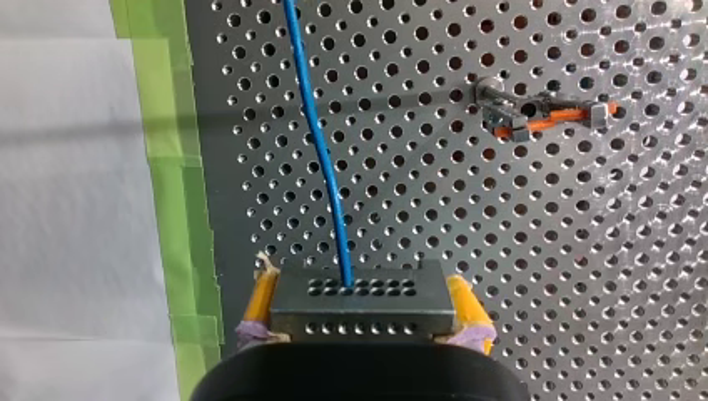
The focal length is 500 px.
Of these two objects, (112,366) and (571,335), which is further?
(112,366)

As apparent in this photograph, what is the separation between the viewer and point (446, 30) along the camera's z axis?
1.040ft

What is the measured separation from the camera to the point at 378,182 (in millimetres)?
350

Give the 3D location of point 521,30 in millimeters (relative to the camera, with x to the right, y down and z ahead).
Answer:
(102, -114, 312)

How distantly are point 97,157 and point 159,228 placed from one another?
0.07 m

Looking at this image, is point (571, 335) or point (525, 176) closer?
point (525, 176)

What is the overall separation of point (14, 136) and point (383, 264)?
293 millimetres

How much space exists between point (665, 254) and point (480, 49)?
7.39 inches

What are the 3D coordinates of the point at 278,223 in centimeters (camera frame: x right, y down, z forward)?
(-5.7, 0.6, 36.7)

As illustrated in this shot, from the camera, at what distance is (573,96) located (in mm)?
320

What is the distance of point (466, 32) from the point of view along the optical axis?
12.43 inches

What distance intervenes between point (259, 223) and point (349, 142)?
90 millimetres

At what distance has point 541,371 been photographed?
0.38m

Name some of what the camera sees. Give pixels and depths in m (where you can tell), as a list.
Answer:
- connector (359,293)
- blue cable (323,159)
- green tape (171,167): 0.365 m
- clip post (541,112)

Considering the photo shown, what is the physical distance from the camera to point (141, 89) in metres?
0.35

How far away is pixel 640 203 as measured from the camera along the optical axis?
0.34 meters

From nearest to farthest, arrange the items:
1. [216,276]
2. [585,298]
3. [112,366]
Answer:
[585,298]
[216,276]
[112,366]

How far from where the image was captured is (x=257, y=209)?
14.43 inches
